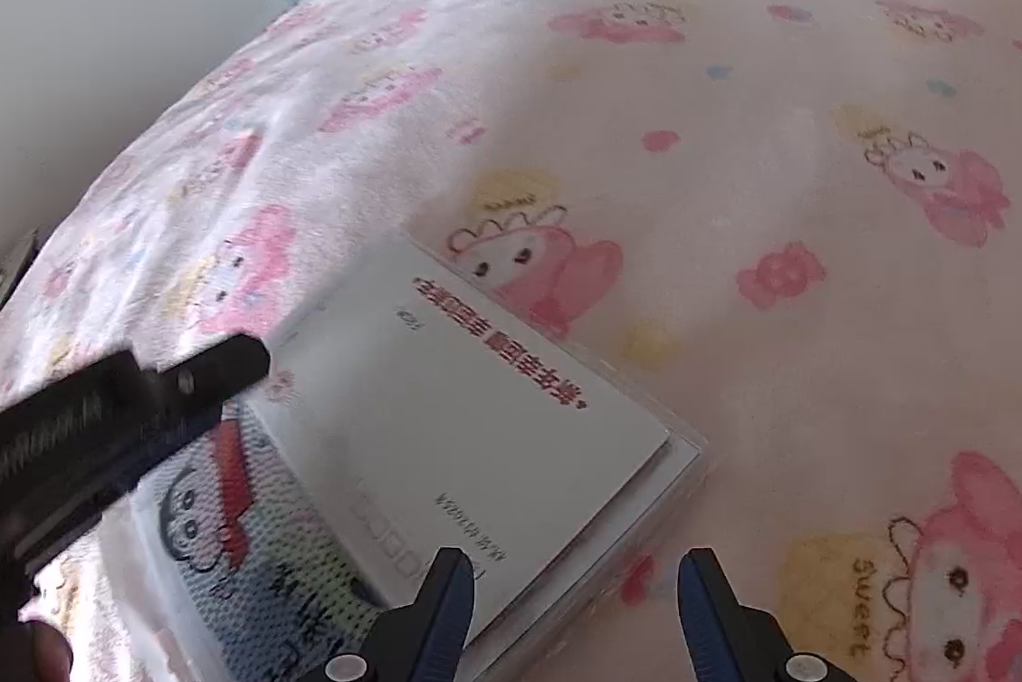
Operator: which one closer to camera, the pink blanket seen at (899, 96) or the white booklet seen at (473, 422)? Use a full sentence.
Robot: Of the two, the pink blanket seen at (899, 96) and the white booklet seen at (473, 422), the one nearest the camera is the white booklet.
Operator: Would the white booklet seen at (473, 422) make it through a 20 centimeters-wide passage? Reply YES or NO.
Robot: YES.
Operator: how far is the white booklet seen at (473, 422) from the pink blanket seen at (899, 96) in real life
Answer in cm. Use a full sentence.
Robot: The real-world distance between the pink blanket seen at (899, 96) and the white booklet seen at (473, 422) is approximately 27.8 centimeters.
